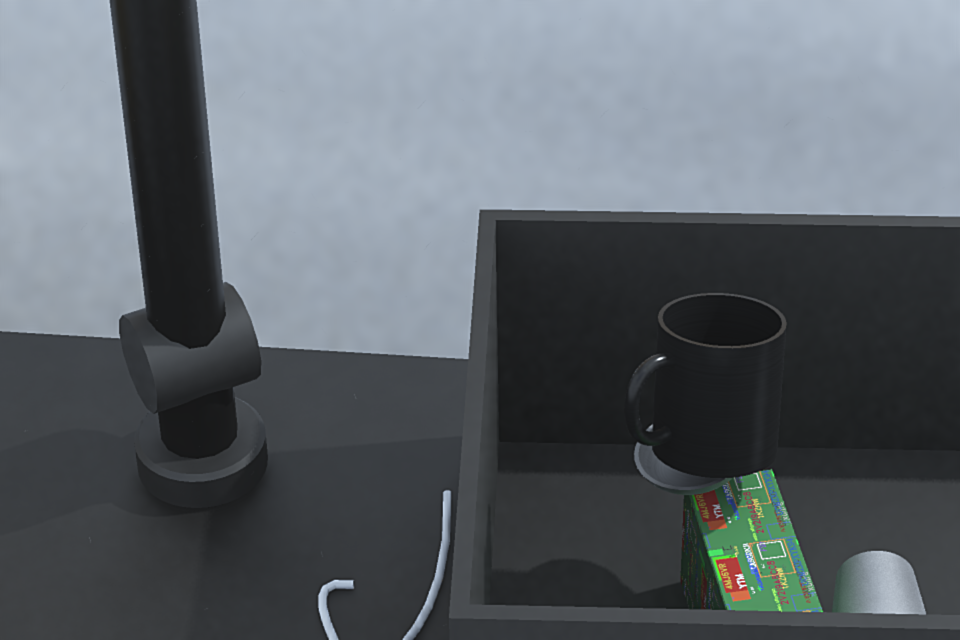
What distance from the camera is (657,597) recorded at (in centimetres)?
201.8

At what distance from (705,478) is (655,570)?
4.47 inches

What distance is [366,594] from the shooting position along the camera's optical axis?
203.0cm

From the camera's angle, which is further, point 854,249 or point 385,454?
point 385,454

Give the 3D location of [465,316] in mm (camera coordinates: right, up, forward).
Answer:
(-13, 3, 2556)

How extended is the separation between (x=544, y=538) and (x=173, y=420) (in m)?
0.287

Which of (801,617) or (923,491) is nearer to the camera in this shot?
(801,617)

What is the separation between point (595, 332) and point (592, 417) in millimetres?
85

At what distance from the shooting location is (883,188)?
2.410m

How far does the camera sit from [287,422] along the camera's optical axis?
7.119ft

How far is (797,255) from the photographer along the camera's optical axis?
6.600ft

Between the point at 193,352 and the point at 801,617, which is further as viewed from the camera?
the point at 193,352

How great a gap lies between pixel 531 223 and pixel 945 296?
30.5 cm

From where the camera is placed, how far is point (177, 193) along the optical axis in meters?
1.925

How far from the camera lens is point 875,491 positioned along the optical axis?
2097mm

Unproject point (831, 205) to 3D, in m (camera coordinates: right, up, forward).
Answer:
(0.304, 0.099, 2.428)

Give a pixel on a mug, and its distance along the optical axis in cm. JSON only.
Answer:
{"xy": [713, 386], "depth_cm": 186.6}

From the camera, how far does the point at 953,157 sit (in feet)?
7.809
